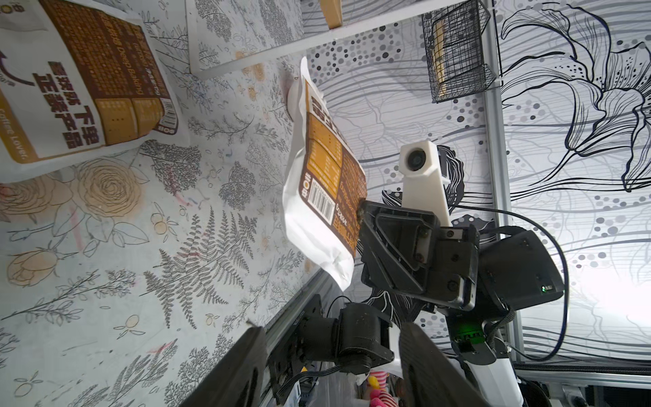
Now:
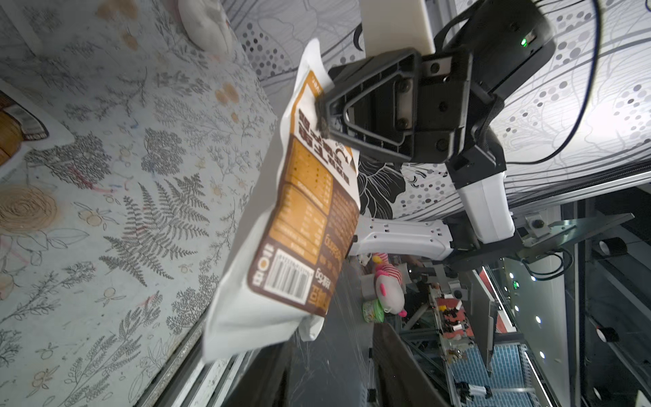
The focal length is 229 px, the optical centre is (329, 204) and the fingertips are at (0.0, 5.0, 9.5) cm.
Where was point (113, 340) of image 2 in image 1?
[102, 395]
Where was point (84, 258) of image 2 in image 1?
[132, 266]
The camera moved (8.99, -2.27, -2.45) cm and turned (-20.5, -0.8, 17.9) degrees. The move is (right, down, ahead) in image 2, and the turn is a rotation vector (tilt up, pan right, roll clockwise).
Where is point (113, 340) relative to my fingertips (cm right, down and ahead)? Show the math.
Same point in image 1: (102, 395)
Lens distortion: small
With the camera's turn undone = (102, 395) rotated by (20.5, 0.8, -17.9) degrees = (199, 327)
Disparity in x = 199 - 113 = 86 px
Pixels from centre = 199 - 329 = -130 px
Depth = (focal length * move right - pixels from centre * move ahead) / disparity = (229 * 8.99 - (-130) * (-2.45)) / 86 = (2058.71 - 318.5) / 86 = 1740.21 / 86 = 20.2 cm
Right of the camera ≈ -19.1 cm
Down from the camera ≈ 11.2 cm
From the fingertips = (right, down, depth) - fingertips = (-19.1, 11.2, 20.2) - (0.0, 5.0, 9.5) = (-19.1, 6.2, 10.7) cm
Would closing now pinch that exact spot? no
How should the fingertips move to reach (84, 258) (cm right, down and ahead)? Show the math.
Same point in image 1: (132, 266)
Lens distortion: small
With the camera's turn undone = (132, 266) rotated by (20.5, 0.8, -17.9) degrees = (165, 236)
Disparity in x = 165 - 84 = 81 px
Pixels from centre = 165 - 329 = -164 px
Depth = (focal length * move right - pixels from centre * move ahead) / disparity = (229 * 8.99 - (-164) * (-2.45)) / 81 = (2058.71 - 401.8) / 81 = 1656.91 / 81 = 20.5 cm
Right of the camera ≈ -21.9 cm
Down from the camera ≈ 4.5 cm
From the fingertips = (right, down, depth) - fingertips = (-21.9, 4.5, 20.5) - (0.0, 5.0, 9.5) = (-21.9, -0.5, 11.0) cm
Would closing now pinch that exact spot? no
